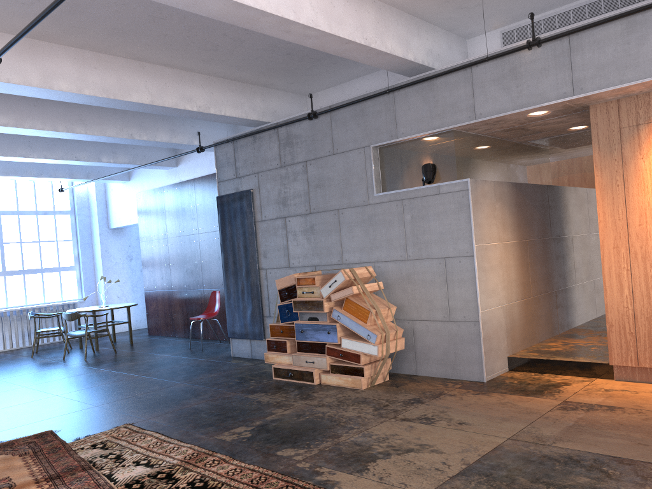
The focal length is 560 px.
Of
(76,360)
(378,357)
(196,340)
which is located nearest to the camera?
(378,357)

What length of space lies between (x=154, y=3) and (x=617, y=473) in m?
5.41

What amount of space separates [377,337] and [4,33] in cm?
488

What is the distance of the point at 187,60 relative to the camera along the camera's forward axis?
6847mm

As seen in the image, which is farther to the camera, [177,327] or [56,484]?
[177,327]

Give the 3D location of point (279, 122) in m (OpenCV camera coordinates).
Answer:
(-0.97, -1.85, 7.76)

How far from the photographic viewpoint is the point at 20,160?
9.48 metres

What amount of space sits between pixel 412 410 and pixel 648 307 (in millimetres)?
2418

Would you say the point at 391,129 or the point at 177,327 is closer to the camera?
the point at 391,129

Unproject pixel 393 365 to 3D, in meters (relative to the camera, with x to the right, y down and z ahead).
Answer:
(0.52, 1.30, 6.72)

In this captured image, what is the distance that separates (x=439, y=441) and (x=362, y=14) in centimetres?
396

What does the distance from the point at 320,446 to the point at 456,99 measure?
3739 millimetres

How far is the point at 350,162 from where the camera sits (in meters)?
6.96

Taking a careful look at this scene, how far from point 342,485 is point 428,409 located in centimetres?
169

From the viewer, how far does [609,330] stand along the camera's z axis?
553cm

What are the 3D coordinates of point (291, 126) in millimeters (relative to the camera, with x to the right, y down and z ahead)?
(-784, -1758, 7600)

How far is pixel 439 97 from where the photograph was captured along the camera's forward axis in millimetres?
6065

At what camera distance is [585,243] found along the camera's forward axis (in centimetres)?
840

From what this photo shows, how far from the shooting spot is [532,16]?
5.24 metres

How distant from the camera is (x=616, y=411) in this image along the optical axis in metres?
4.61

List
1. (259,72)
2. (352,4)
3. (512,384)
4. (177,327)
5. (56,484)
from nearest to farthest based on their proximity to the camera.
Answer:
(56,484) → (352,4) → (512,384) → (259,72) → (177,327)

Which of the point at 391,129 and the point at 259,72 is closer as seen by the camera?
the point at 391,129

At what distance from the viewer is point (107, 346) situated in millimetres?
11277
